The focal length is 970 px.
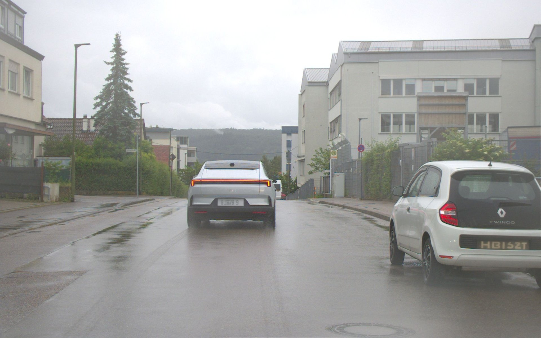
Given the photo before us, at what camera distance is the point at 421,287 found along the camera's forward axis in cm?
1174

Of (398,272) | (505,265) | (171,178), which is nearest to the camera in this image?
(505,265)

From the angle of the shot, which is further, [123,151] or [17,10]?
[123,151]

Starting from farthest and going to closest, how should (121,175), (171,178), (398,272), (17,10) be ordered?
(171,178)
(121,175)
(17,10)
(398,272)

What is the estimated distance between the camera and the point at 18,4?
142 feet

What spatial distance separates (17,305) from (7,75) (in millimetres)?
32544

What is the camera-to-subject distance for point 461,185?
11610 mm

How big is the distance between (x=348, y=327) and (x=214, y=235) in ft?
39.4

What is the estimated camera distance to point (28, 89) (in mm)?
43904

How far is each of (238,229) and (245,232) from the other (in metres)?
0.20

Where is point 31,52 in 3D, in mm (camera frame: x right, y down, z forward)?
(-10842, -5161, 44212)

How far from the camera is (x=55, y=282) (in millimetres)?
11594

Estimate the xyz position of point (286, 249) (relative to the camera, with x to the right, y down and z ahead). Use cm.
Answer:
(29, 135, 1573)

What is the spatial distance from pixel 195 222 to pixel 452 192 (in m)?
9.59

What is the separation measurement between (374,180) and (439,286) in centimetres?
3786

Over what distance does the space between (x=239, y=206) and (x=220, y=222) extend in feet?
1.68

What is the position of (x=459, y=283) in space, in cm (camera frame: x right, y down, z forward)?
(234, 143, 1184)

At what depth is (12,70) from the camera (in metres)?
41.0

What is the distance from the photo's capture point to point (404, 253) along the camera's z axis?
14.2 metres

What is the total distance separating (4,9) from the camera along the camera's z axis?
41197mm

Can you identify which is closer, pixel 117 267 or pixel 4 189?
pixel 117 267

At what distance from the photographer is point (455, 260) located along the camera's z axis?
11422 millimetres

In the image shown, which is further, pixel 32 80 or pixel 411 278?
pixel 32 80
